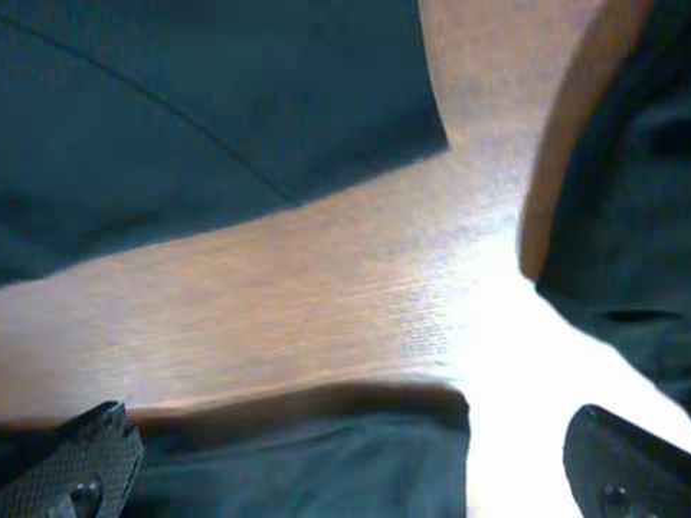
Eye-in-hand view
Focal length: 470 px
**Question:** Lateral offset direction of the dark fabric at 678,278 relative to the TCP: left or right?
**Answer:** right

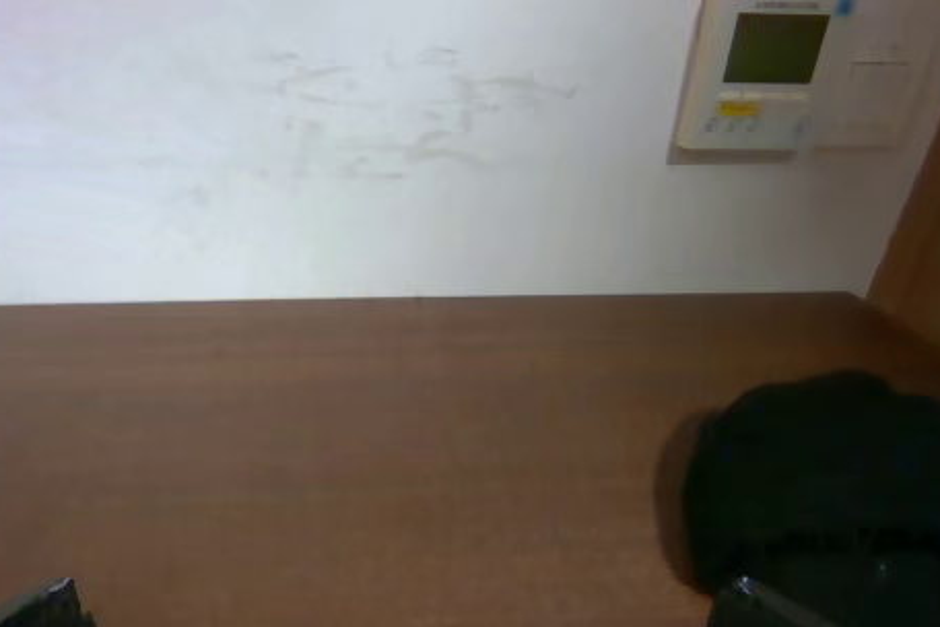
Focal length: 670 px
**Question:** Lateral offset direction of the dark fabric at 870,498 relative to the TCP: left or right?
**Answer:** right

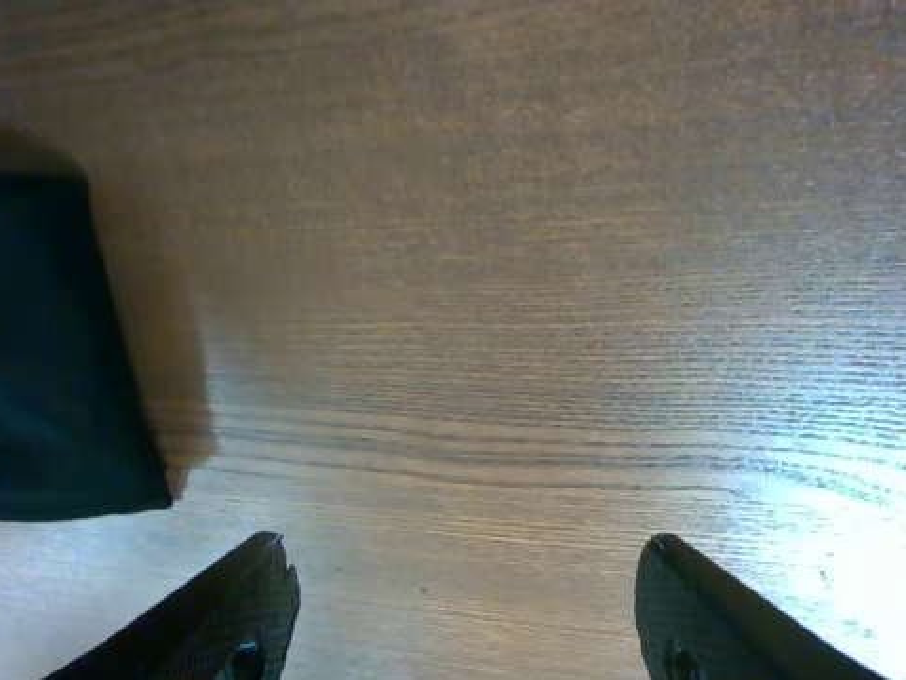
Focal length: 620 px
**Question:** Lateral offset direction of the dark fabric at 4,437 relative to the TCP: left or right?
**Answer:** left

